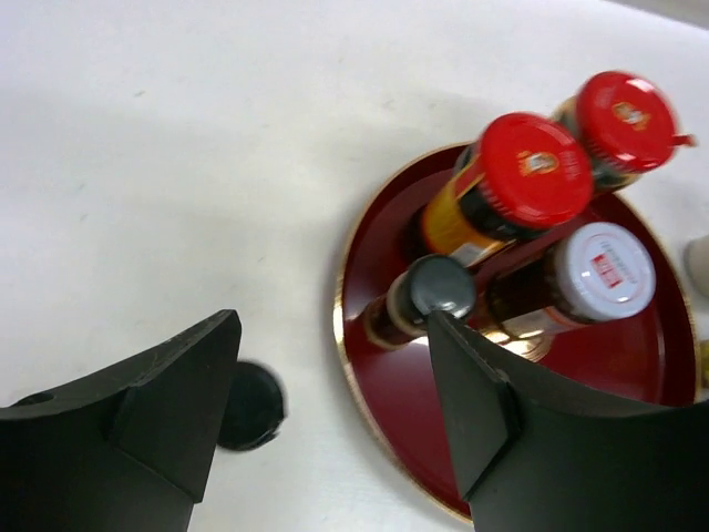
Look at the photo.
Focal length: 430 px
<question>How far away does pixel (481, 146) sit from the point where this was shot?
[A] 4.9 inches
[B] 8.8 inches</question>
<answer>B</answer>
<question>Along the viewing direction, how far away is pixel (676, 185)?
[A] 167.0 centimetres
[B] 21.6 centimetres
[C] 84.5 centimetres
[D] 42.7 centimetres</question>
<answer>D</answer>
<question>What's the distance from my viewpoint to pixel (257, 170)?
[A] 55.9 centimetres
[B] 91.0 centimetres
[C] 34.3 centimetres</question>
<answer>C</answer>
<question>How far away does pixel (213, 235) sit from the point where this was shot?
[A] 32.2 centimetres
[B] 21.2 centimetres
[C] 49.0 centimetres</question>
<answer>A</answer>
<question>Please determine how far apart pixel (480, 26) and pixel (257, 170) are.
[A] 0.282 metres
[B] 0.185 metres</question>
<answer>A</answer>
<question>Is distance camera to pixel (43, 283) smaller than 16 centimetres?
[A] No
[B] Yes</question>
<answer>A</answer>
